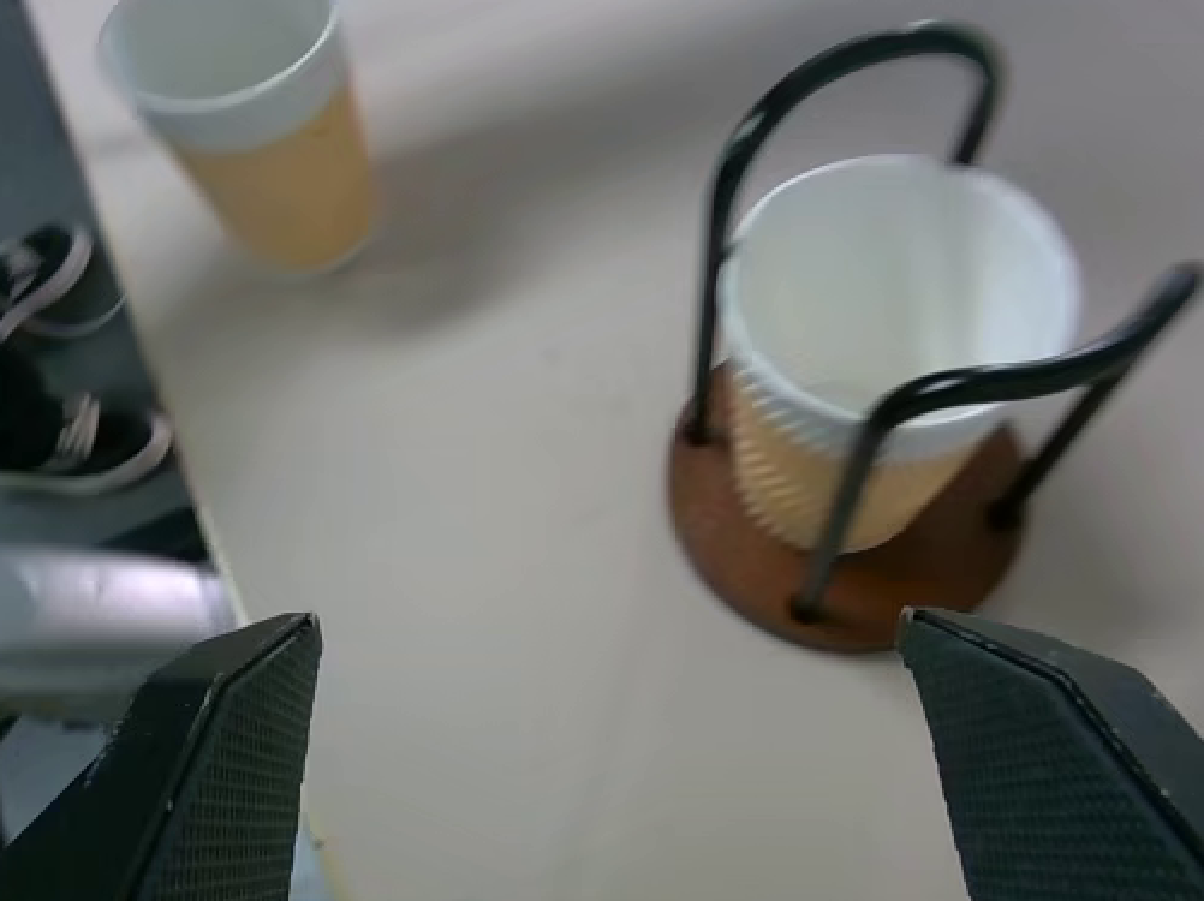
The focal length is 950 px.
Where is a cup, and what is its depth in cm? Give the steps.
Position in the image: (224, 56)
Edge pixels: (158, 136), (351, 95)
Size in pixels = √((351 - 158)² + (136 - 95)²) = 197 px
Physical size ≈ 6.0 cm
Depth = focal length × physical size / size in pixels = 950 × 6.0 / 197 = 28.9 cm
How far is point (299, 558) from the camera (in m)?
0.305
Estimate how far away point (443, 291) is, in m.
0.337
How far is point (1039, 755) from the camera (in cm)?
7.8
